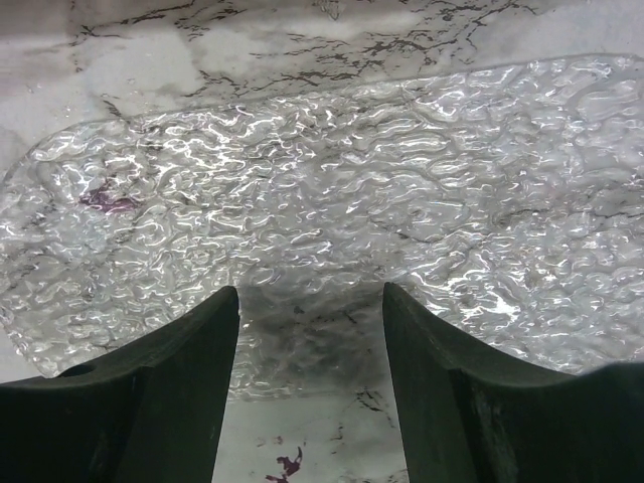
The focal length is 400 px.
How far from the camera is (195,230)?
15.6 cm

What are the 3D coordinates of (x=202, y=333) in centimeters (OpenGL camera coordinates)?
(-3.3, -2.4, -10.5)

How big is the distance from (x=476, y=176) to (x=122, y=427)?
0.442 feet

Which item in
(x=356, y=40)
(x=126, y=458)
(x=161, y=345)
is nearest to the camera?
(x=126, y=458)

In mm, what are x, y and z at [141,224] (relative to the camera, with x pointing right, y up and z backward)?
(-73, 8, -157)

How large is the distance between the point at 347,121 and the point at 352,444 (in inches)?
5.14

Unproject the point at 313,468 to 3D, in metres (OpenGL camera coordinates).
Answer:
(-0.005, -0.095, -0.166)

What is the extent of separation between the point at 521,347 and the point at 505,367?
95mm

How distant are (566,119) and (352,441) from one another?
151mm

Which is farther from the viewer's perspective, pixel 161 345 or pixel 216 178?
pixel 216 178

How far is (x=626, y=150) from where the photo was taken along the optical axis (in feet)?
0.470

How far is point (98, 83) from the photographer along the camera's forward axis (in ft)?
0.494

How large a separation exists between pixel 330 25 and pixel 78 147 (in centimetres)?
10.8

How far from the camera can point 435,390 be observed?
0.076 metres

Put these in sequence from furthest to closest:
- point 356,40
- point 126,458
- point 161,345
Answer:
point 356,40 > point 161,345 > point 126,458

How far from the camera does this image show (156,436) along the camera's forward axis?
3.06 inches

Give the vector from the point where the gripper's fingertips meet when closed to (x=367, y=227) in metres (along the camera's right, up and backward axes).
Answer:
(0.022, 0.026, -0.003)

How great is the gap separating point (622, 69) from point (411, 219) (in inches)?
3.62

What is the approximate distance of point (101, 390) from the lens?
5.9 cm

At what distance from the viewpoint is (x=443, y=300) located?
6.06 inches

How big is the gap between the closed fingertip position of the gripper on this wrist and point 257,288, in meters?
0.023

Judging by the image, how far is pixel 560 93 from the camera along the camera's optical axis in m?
0.142

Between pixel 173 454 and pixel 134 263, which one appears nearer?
pixel 173 454

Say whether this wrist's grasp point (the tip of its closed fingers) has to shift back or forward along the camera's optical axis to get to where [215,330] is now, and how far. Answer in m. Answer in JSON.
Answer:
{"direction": "back", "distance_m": 0.032}

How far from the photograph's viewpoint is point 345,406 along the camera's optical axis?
16.2 cm

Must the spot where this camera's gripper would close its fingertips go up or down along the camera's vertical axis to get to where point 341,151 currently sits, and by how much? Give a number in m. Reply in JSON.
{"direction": "up", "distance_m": 0.055}

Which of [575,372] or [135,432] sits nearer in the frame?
[135,432]
